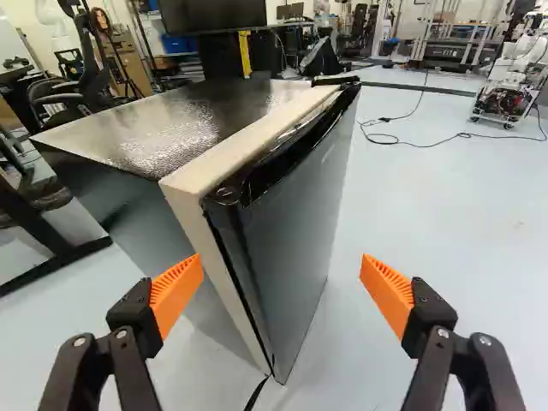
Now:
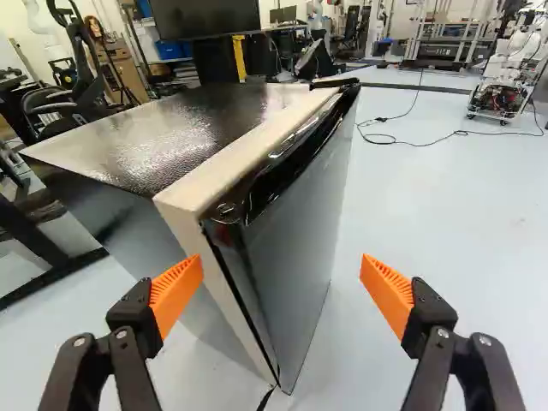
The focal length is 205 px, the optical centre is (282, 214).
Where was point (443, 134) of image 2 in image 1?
[447, 135]
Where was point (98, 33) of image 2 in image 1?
[105, 25]
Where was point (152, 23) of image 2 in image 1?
[159, 16]
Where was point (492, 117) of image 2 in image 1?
[496, 121]
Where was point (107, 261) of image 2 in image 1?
[112, 249]
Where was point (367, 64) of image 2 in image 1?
[373, 64]
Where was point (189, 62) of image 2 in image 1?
[194, 57]
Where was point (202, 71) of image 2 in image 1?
[207, 66]
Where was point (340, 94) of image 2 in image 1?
[340, 92]
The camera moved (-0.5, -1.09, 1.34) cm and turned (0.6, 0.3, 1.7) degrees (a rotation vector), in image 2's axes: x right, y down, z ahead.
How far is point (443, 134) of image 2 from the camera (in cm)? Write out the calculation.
Match in image 1: (447, 135)
Lens distortion: small
Corrected for the turn = (447, 135) rotated by (-0.6, -0.3, -1.7) degrees = (442, 133)
Shift in x = 442 - 443 = -1 px, too small to triangulate
Depth by eye ≈ 208.2 cm
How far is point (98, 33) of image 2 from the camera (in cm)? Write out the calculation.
Match in image 1: (105, 25)
Lens distortion: too large to triangulate
Depth by eye ≈ 248.4 cm
